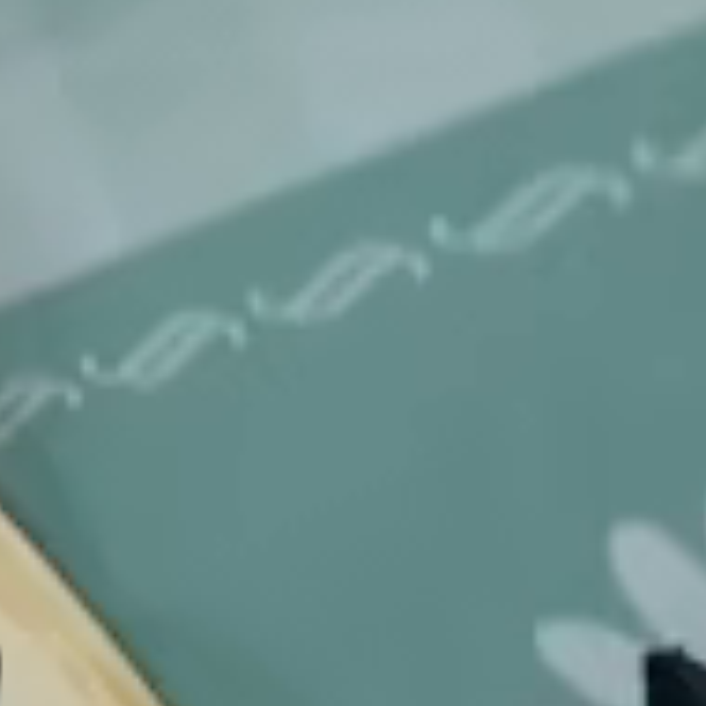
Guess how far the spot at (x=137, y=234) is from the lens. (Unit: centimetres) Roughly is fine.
31 centimetres.
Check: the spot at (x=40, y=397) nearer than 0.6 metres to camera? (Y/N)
Y.
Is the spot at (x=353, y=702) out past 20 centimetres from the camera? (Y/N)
Y.
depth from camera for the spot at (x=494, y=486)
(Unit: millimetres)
299 millimetres.
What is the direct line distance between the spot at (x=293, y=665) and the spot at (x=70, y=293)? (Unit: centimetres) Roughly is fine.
8 centimetres.
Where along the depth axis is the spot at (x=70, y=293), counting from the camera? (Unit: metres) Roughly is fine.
0.32 metres.
